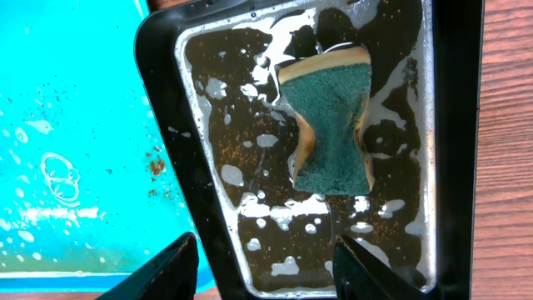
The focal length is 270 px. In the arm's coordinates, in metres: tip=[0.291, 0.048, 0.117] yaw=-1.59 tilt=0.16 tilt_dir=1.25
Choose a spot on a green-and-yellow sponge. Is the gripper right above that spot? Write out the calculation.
Green-and-yellow sponge: pixel (331, 117)
Spot straight below the gripper: (288, 136)
Error right in the image ≈ 0.028 m
Error up in the image ≈ 0.024 m
Image right, in the arm's axes = (cos(yaw), sin(yaw)) = (cos(-1.59), sin(-1.59)) = (-0.019, -1.000)
Image up, in the arm's axes = (-sin(yaw), cos(yaw)) = (1.000, -0.019)
Move = error right · image right + error up · image up = 0.028 · (-0.019, -1.000) + 0.024 · (1.000, -0.019) = (0.023, -0.028) m
Target = tip + move = (0.291, 0.048) + (0.023, -0.028) = (0.314, 0.020) m
Length of the move = √(0.023² + (-0.028)²) = 0.036 m
Lined up (within 0.02 m)? 0.036 ≥ 0.02, so no
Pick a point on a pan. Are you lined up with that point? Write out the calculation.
Pan: pixel (225, 208)
Spot straight below the gripper: (288, 136)
Error right in the image ≈ -0.052 m
Error up in the image ≈ -0.069 m
Image right, in the arm's axes = (cos(yaw), sin(yaw)) = (cos(-1.59), sin(-1.59)) = (-0.019, -1.000)
Image up, in the arm's axes = (-sin(yaw), cos(yaw)) = (1.000, -0.019)
Move = error right · image right + error up · image up = -0.052 · (-0.019, -1.000) + (-0.069) · (1.000, -0.019) = (-0.068, 0.053) m
Target = tip + move = (0.291, 0.048) + (-0.068, 0.053) = (0.223, 0.101) m
Length of the move = √((-0.068)² + 0.053²) = 0.086 m
Lined up (within 0.02 m)? 0.086 ≥ 0.02, so no
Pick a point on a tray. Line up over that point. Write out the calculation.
Tray: pixel (67, 125)
Spot straight below the gripper: (288, 136)
Error right in the image ≈ -0.196 m
Error up in the image ≈ -0.003 m
Image right, in the arm's axes = (cos(yaw), sin(yaw)) = (cos(-1.59), sin(-1.59)) = (-0.019, -1.000)
Image up, in the arm's axes = (-sin(yaw), cos(yaw)) = (1.000, -0.019)
Move = error right · image right + error up · image up = -0.196 · (-0.019, -1.000) + (-0.003) · (1.000, -0.019) = (0.001, 0.196) m
Target = tip + move = (0.291, 0.048) + (0.001, 0.196) = (0.292, 0.244) m
Length of the move = √(0.001² + 0.196²) = 0.196 m
Lined up before the move (within 0.02 m)? 0.196 ≥ 0.02, so no
